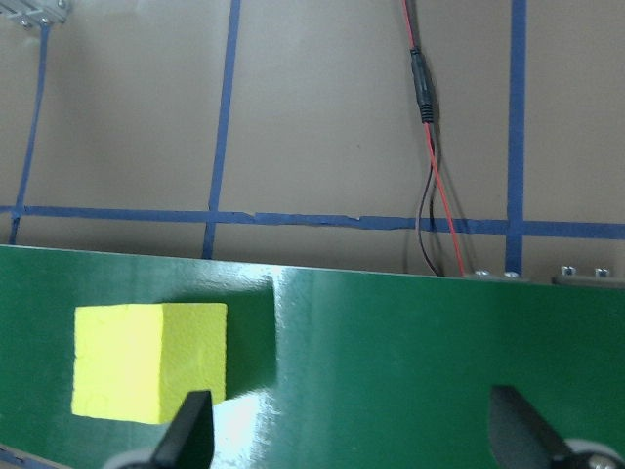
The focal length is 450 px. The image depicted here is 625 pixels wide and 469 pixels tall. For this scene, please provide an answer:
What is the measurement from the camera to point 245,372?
0.282 meters

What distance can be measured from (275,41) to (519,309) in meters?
0.300

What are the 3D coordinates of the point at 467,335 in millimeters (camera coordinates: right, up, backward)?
(80, -54, -239)

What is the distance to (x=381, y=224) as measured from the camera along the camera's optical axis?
0.337 meters

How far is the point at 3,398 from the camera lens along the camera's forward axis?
350 millimetres

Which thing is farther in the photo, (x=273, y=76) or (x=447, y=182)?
(x=273, y=76)

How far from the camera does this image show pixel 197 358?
27.0cm

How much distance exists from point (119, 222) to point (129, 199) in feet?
0.077

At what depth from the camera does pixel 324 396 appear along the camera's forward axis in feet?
0.858

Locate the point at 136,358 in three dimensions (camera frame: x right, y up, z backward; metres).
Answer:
(-0.102, -0.070, -0.255)

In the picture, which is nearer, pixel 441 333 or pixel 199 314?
pixel 441 333

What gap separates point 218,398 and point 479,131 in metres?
0.252

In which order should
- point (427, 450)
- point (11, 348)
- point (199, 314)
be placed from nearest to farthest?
point (427, 450) < point (199, 314) < point (11, 348)

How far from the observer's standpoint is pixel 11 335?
35.8cm

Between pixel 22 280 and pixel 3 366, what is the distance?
6.9 centimetres

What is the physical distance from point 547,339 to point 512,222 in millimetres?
101

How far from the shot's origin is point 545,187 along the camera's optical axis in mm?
300

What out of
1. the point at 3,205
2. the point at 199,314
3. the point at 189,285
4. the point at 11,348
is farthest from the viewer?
the point at 3,205

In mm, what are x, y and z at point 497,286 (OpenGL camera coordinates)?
(95, -28, -237)

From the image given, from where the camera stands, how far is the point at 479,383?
234 mm

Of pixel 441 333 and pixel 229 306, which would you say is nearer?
pixel 441 333

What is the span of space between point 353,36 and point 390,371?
10.50 inches

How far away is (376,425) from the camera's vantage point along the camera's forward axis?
0.249 meters
